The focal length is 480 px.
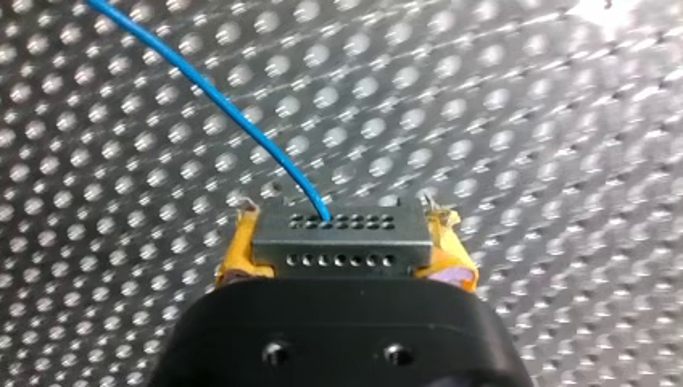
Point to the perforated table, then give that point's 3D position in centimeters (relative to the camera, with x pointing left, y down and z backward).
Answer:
(522, 121), at (-8.6, -4.1, -23.4)

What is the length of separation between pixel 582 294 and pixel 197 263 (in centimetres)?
21.1

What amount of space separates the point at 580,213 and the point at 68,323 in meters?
0.303

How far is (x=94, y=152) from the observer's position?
265mm

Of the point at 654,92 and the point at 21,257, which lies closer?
the point at 654,92

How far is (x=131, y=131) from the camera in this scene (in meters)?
0.258

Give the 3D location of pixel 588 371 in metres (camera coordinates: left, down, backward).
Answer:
(-0.138, 0.092, -0.274)

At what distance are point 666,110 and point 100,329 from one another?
0.330 metres

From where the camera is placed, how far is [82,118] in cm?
26.0

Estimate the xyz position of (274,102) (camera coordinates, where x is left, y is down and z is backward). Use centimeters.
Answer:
(3.5, -5.3, -24.4)

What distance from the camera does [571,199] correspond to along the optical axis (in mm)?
243

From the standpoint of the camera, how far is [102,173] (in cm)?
27.0

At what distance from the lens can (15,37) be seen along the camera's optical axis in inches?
9.93

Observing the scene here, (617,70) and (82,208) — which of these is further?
(82,208)

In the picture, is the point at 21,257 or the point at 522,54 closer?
the point at 522,54

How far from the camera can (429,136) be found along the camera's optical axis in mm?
243

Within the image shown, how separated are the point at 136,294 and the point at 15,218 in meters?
0.083

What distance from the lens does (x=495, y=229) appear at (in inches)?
9.90
